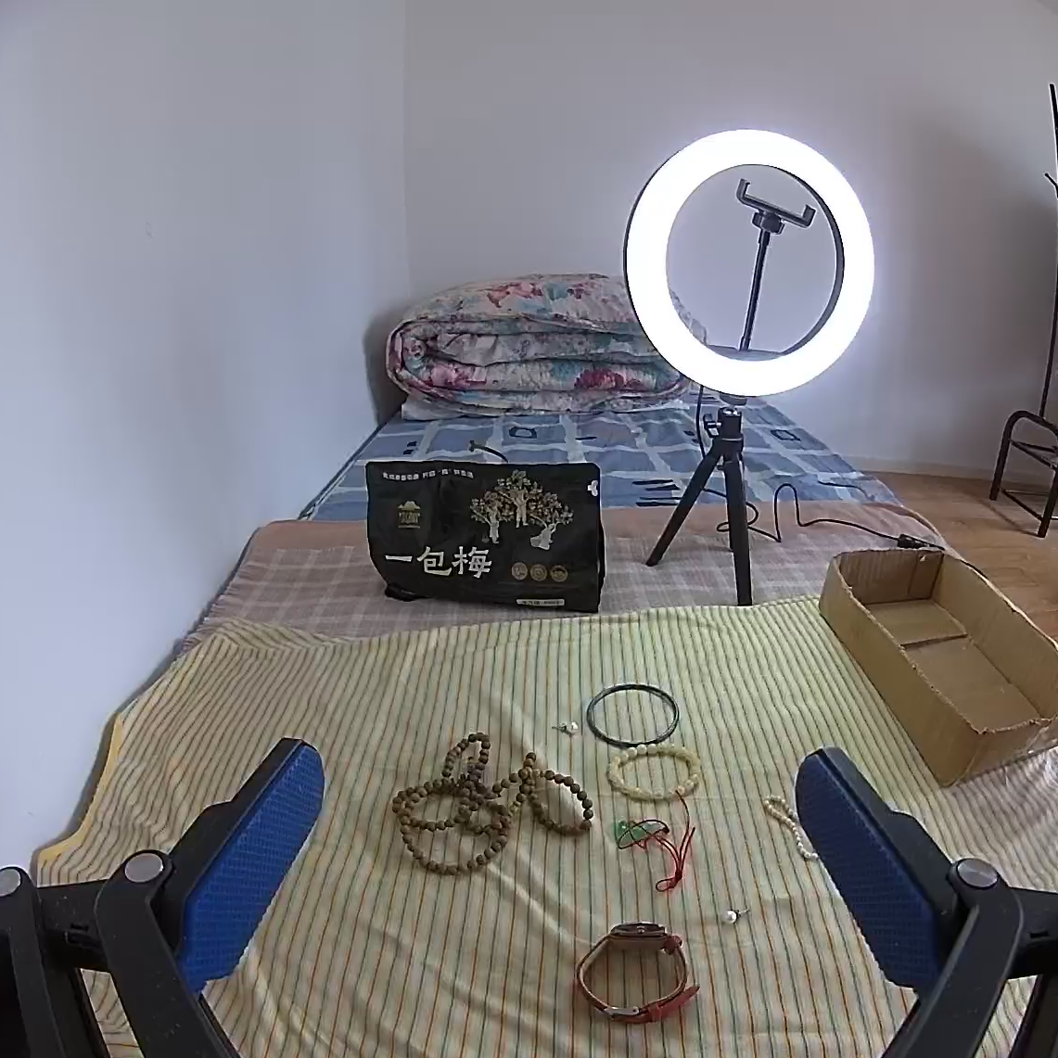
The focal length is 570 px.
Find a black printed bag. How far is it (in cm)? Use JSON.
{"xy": [451, 529], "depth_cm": 55.4}
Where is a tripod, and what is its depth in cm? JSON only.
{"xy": [771, 219], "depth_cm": 39.8}
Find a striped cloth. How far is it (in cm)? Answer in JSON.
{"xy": [389, 998], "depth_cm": 24.2}
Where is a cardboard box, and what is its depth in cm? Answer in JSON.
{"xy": [976, 684], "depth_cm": 42.2}
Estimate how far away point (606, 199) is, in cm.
140.2
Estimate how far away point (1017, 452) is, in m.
1.755
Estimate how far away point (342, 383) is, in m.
1.034
